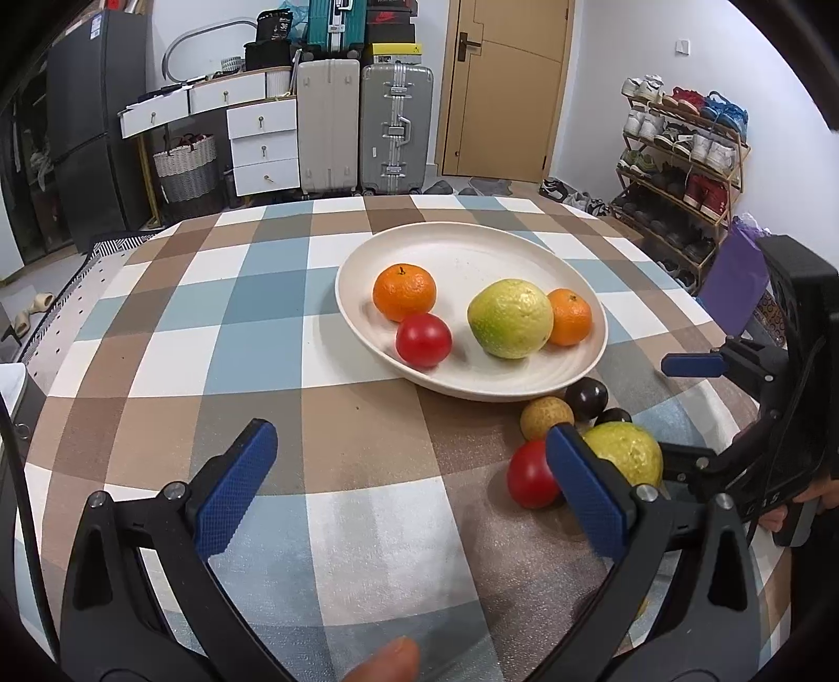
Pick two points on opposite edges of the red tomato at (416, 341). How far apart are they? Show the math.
Real size ≈ 3.3 cm
Edges: (395, 344), (452, 338)
Size in the image = √((452 − 395)² + (344 − 338)²) = 57 px
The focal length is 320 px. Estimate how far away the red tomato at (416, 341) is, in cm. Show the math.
Depth = focal length × real size / size in the image = 320 × 3.3 / 57 = 18.5 cm
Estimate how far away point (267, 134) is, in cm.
133.7
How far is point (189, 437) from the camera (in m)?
0.143
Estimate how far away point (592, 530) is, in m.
0.066
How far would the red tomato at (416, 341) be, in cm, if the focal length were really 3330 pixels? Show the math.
Depth = focal length × real size / size in the image = 3330 × 3.3 / 57 = 192.8 cm
